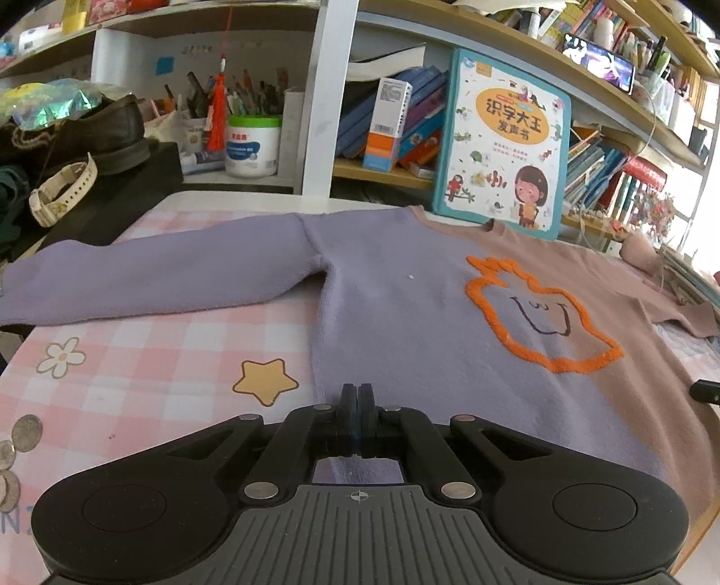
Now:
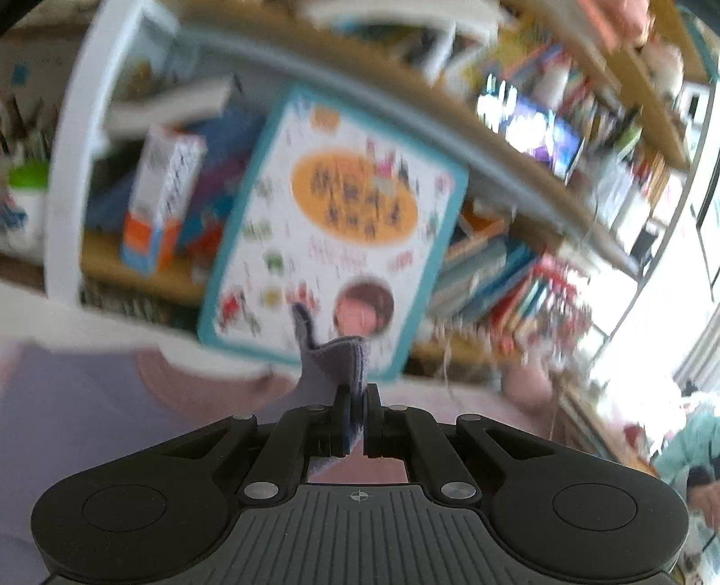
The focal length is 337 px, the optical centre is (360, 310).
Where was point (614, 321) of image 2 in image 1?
[691, 206]
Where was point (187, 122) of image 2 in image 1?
[396, 73]
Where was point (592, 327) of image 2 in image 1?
[675, 214]
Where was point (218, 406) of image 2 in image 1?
[474, 234]
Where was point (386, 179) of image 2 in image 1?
[526, 104]
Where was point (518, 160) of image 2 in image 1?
[598, 82]
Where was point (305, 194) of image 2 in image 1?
[485, 114]
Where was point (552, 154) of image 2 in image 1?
[617, 76]
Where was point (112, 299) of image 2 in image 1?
[354, 196]
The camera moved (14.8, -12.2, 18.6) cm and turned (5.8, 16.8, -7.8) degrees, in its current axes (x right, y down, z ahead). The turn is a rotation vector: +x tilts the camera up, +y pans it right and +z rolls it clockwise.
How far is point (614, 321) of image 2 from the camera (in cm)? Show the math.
In image 1: (691, 206)
Lens distortion: too large to triangulate
Estimated depth: about 59.9 cm
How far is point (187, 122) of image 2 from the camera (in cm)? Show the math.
In image 1: (396, 73)
Lens distortion: too large to triangulate
Estimated depth: about 27.2 cm
